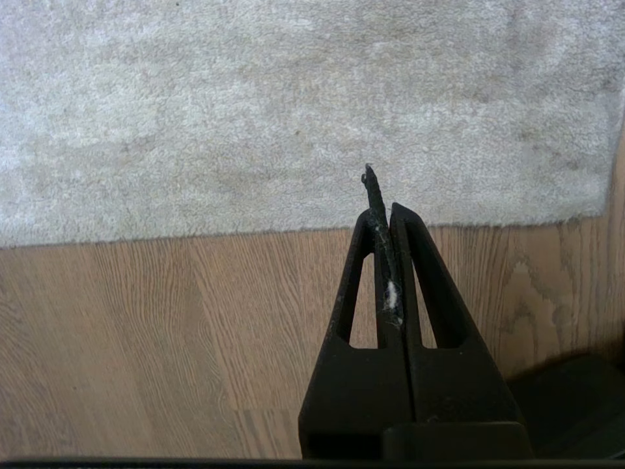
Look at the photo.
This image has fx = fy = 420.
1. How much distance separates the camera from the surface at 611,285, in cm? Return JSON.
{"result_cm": 48.3}
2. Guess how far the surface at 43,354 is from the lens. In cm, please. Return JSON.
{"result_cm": 62.8}
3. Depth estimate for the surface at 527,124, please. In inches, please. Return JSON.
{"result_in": 16.0}
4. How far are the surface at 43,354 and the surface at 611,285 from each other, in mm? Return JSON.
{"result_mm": 763}
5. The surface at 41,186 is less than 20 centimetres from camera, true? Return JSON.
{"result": false}
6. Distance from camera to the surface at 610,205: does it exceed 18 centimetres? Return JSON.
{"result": true}
